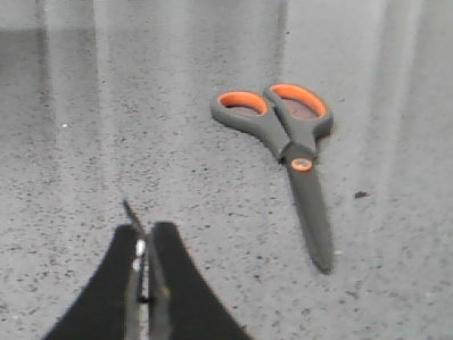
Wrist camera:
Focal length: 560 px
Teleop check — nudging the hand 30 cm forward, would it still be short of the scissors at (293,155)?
no
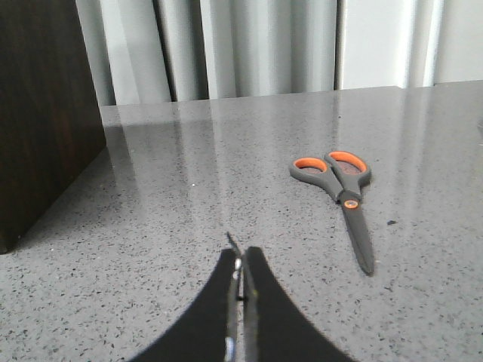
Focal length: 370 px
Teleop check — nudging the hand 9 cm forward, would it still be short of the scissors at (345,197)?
yes
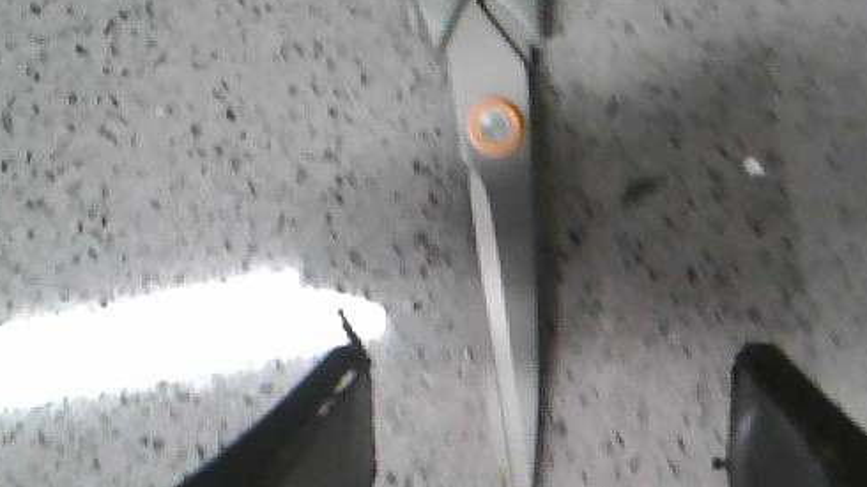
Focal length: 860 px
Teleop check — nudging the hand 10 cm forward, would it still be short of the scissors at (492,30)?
no
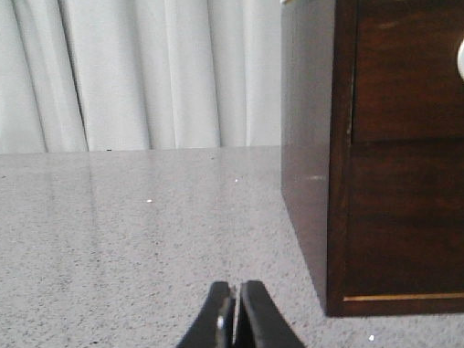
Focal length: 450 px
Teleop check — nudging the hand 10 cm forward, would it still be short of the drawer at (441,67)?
yes
